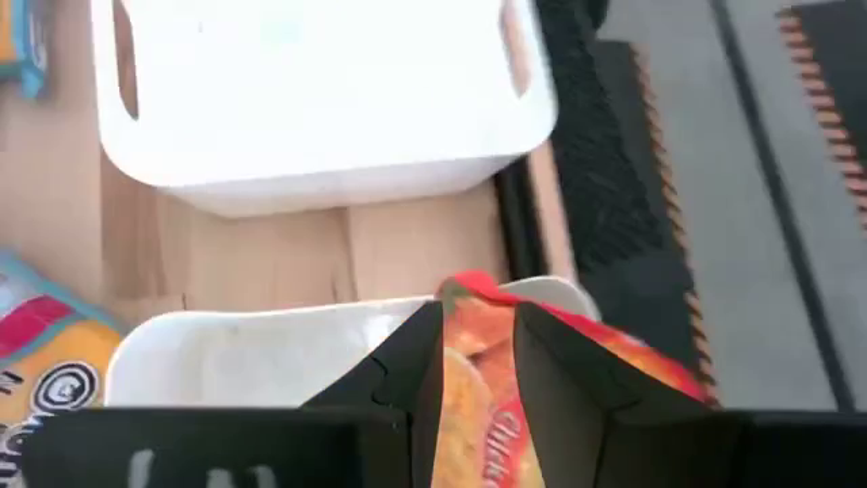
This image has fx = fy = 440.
The forward offset of the yellow-blue Maruchan beef packet at 19,72 from the gripper's fingertips along the approach axis is 0.148 m.
In the gripper's camera frame, the direction toward the yellow-blue Maruchan beef packet at 19,72 is up.
In the left-right direction, the yellow-blue Maruchan beef packet at 19,72 is displaced from the claw by 0.229 m to the left.
